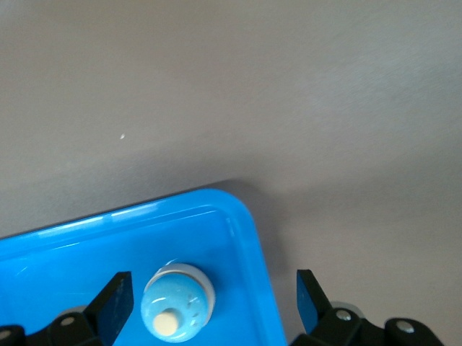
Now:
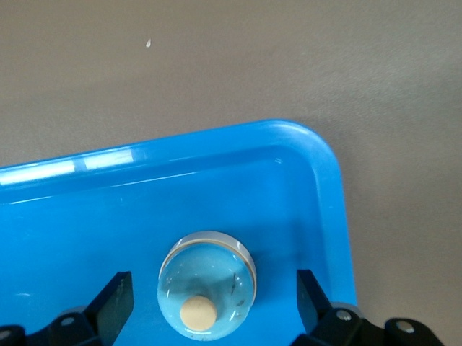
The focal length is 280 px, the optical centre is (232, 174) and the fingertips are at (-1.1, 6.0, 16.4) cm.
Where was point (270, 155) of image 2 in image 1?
[210, 210]
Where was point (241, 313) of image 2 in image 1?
[197, 322]
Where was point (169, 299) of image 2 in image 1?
[148, 313]
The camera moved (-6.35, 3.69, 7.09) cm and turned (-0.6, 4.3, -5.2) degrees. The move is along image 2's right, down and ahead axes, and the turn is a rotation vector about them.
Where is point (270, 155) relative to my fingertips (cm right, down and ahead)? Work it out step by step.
In image 1: (210, 210)
Lens distortion: small
Corrected for the turn = (210, 210) rotated by (0.6, -4.3, 5.2) degrees = (186, 204)
Parallax in x = 186 − 270 = -84 px
Pixels from centre = 186 − 232 = -46 px
Depth = (focal length × move right − pixels from centre × move ahead) ÷ parallax = (280 × (-6.35) − (-46) × 7.09) ÷ (-84) = (-1778 − (-326.14)) ÷ (-84) = -1451.86 ÷ (-84) = 17.3 cm
Right of the camera = (x − centre x) × depth ÷ focal length = (270 − 232) × 17.3 ÷ 280 = 2.3 cm
Down from the camera = (y − centre y) × depth ÷ focal length = (155 − 174) × 17.3 ÷ 280 = -1.2 cm
Offset = (right, down, depth) − fingertips = (2.3, -1.2, 17.3) − (-1.1, 6.0, 16.4) = (3.4, -7.2, 0.9) cm
If I closed now, would that point be between the fingertips? no
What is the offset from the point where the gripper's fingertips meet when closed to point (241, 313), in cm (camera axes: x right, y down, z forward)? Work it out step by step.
In image 1: (197, 322)
Lens distortion: small
Corrected for the turn = (197, 322) rotated by (0.6, -4.3, 5.2) degrees = (162, 316)
Parallax in x = 162 − 241 = -79 px
Pixels from centre = 162 − 232 = -70 px
Depth = (focal length × move right − pixels from centre × move ahead) ÷ parallax = (280 × (-6.35) − (-70) × 7.09) ÷ (-79) = (-1778 − (-496.3)) ÷ (-79) = -1281.7 ÷ (-79) = 16.2 cm
Right of the camera ≈ 0.5 cm
Down from the camera ≈ 8.2 cm
Offset = (right, down, depth) − fingertips = (0.5, 8.2, 16.2) − (-1.1, 6.0, 16.4) = (1.6, 2.2, -0.2) cm
If I closed now, would that point be between the fingertips? no
